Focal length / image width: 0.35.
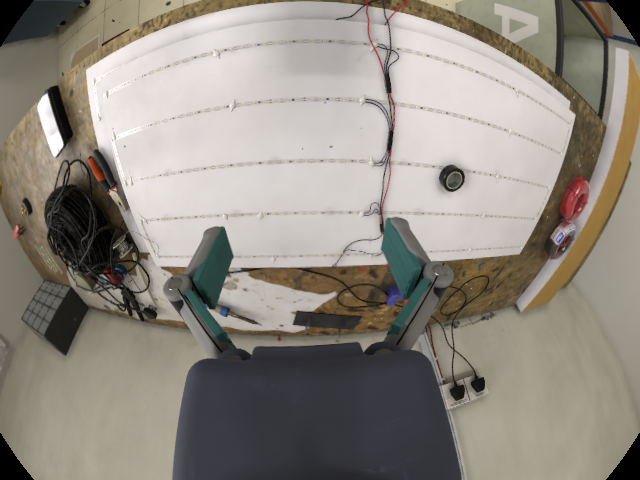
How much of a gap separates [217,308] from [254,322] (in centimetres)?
11.6

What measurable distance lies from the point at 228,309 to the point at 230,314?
16mm

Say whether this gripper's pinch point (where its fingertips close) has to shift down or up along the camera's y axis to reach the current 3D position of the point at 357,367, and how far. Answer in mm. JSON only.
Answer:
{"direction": "down", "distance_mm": 34}

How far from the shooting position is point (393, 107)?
29.1 cm

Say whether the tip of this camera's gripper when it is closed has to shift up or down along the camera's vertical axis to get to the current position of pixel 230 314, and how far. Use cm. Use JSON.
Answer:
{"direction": "down", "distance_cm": 21.6}

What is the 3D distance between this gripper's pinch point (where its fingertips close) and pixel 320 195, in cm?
26.0

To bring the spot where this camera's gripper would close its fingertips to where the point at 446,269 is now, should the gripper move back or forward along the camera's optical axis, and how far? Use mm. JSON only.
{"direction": "back", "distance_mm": 44}

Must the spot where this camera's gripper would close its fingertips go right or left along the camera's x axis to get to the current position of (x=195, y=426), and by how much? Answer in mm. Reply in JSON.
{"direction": "left", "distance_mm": 21}

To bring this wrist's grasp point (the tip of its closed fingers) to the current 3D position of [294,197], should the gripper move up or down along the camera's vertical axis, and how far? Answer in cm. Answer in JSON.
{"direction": "up", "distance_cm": 7.2}

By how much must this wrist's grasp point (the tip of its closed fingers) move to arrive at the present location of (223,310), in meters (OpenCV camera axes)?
(-0.265, 0.202, 0.440)

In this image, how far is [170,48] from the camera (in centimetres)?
20.0

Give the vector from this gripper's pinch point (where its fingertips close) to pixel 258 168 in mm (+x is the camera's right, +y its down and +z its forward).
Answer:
(-92, -115, 211)

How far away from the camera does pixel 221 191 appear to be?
0.368 metres

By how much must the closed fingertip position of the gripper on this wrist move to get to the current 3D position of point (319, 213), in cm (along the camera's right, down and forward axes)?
(0.8, -4.6, 27.0)

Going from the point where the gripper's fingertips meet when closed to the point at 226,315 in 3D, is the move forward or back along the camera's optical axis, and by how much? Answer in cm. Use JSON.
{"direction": "forward", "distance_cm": 44.3}

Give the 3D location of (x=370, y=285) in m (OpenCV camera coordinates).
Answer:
(0.128, 0.116, 0.554)

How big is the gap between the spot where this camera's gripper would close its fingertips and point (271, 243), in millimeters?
322

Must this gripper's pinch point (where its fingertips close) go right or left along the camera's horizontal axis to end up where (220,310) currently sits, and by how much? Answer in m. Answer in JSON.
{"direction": "left", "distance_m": 0.274}

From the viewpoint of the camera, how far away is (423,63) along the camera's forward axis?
0.794 ft
